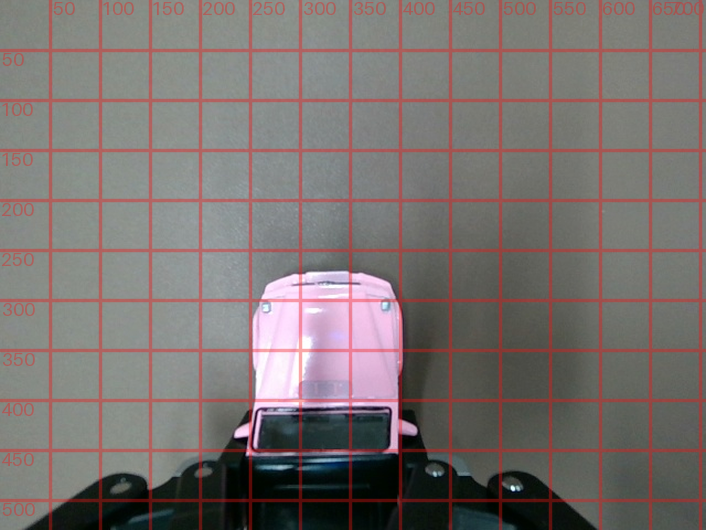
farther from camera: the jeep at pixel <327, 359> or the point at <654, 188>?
point at <654, 188>
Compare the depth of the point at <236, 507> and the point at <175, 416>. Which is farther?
point at <175, 416>
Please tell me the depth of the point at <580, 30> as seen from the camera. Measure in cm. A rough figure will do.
17
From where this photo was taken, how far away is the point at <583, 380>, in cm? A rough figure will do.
17
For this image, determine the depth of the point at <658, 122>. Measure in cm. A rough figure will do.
17
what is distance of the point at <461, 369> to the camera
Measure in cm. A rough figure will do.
17
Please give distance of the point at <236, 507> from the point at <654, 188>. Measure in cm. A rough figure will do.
19
